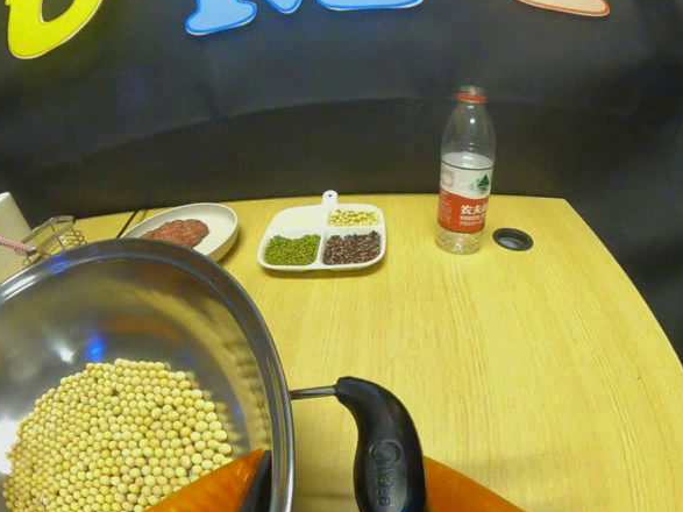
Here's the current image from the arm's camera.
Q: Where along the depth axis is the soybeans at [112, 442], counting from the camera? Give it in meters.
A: I'd estimate 0.154 m.
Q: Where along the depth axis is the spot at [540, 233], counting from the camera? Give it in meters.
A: I'd estimate 0.465 m.
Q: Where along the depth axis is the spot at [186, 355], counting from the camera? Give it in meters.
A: I'd estimate 0.193 m.
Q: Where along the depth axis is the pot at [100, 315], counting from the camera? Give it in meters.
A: I'd estimate 0.205 m.
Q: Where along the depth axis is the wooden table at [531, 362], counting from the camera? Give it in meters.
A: I'd estimate 0.285 m.
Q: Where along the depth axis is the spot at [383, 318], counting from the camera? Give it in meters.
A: I'd estimate 0.360 m.
